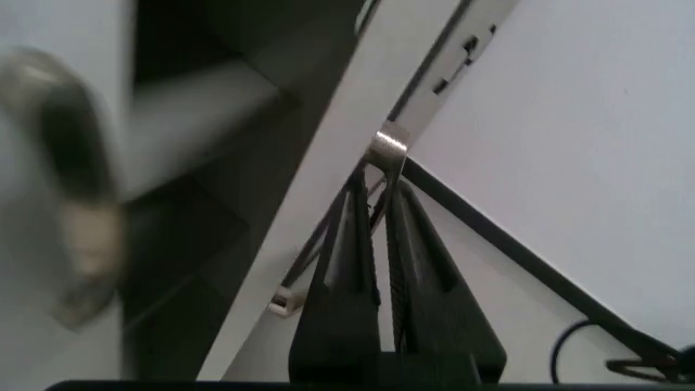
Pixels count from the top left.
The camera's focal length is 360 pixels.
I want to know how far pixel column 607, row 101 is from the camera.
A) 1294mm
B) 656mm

B)

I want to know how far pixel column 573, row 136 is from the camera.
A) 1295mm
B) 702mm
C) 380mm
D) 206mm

B)

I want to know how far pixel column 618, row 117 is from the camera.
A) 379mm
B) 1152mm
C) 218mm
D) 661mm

D)

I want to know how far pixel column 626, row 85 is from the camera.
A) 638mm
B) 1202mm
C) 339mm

A)

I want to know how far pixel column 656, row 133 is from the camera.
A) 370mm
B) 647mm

B)

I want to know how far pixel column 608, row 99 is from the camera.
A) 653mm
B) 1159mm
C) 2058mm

A)

